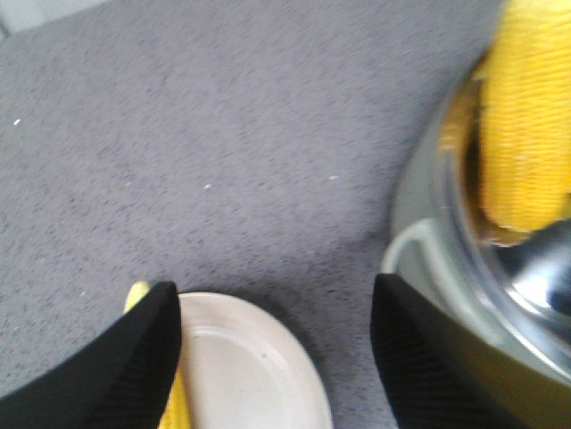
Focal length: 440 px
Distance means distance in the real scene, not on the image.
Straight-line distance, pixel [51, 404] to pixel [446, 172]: 0.212 m.
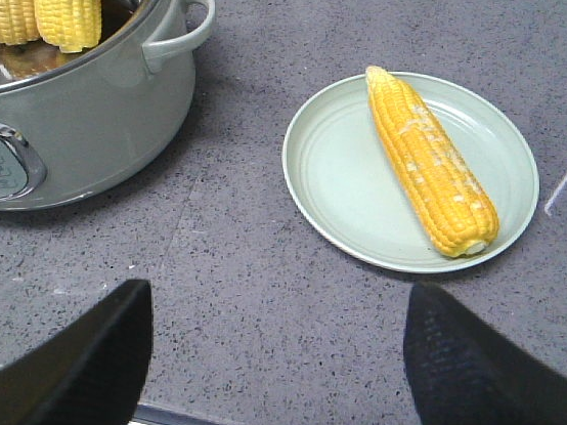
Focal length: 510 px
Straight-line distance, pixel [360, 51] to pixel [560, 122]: 0.195 m.
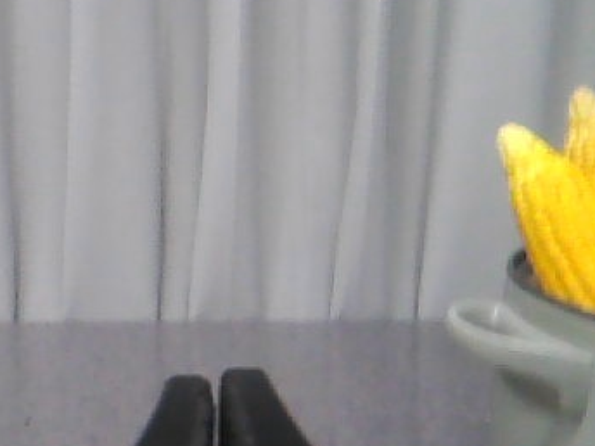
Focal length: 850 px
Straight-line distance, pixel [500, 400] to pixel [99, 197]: 0.446 m.
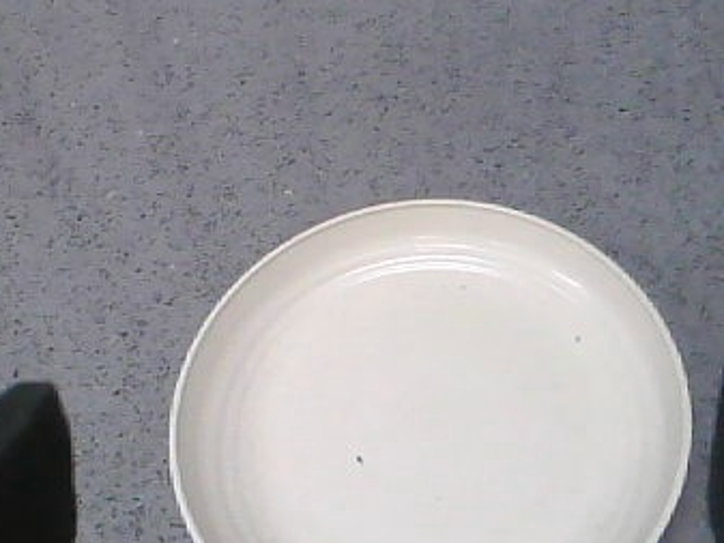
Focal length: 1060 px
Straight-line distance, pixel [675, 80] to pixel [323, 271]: 0.215 m.
